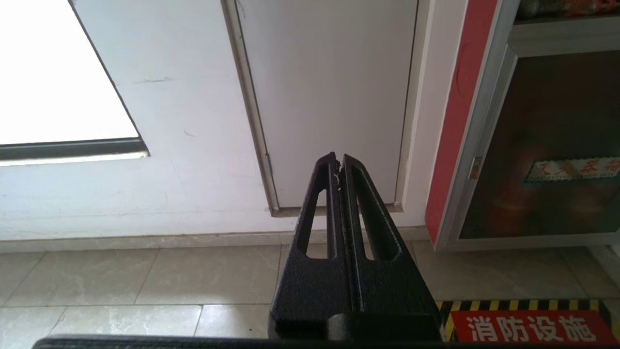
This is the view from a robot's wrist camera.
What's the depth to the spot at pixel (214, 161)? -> It's about 122.3 centimeters away.
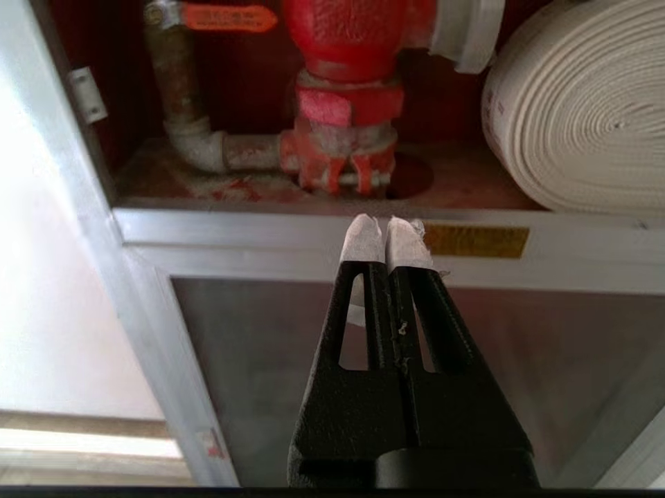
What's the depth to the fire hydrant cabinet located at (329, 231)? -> It's about 38.9 centimeters away.
